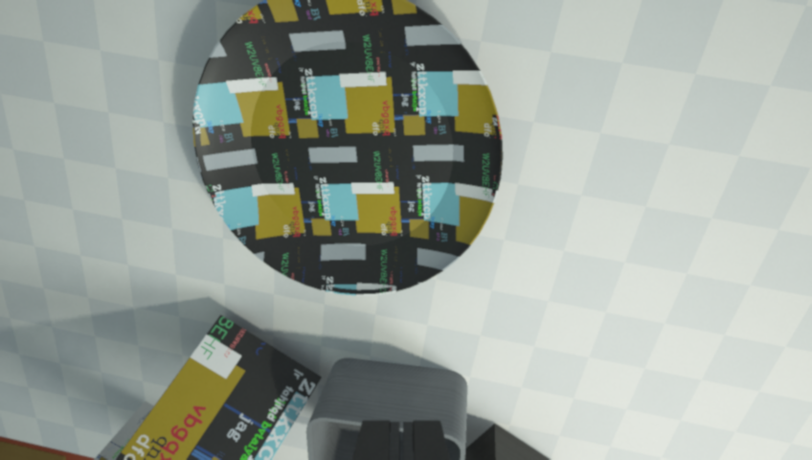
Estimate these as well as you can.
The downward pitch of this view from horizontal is 65 deg.
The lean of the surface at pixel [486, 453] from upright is 0 deg.
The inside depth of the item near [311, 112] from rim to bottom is 0.018 metres.
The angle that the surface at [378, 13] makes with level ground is 31 deg.
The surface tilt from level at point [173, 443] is 45 deg.
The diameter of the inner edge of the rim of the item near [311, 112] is 0.196 metres.
